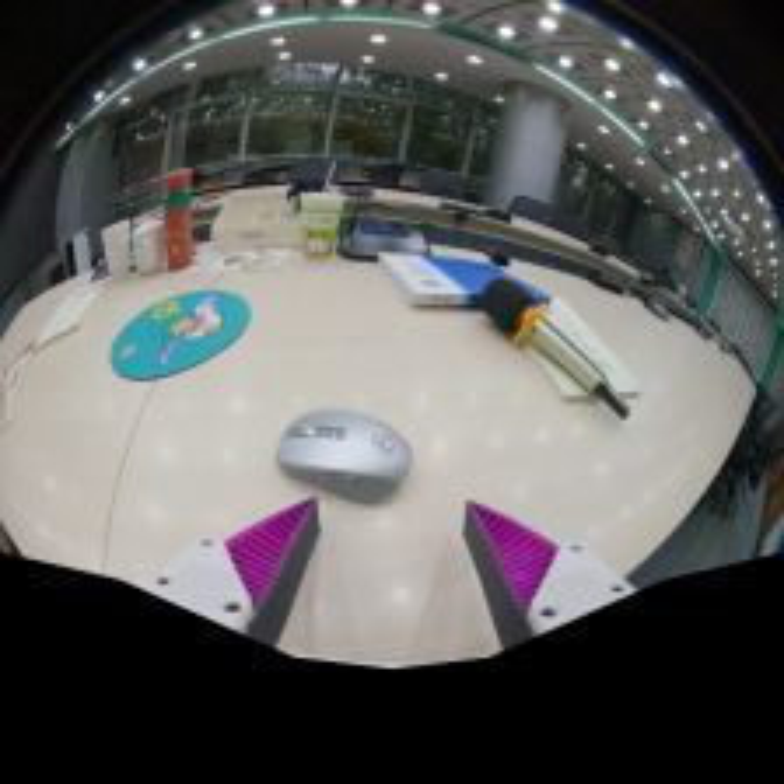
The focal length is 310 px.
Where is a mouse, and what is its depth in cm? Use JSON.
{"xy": [351, 456], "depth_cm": 20.2}
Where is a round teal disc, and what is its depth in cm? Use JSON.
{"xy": [173, 337], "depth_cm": 31.4}
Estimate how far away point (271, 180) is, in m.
2.079
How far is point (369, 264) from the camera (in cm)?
58.2
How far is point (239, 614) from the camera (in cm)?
6.2
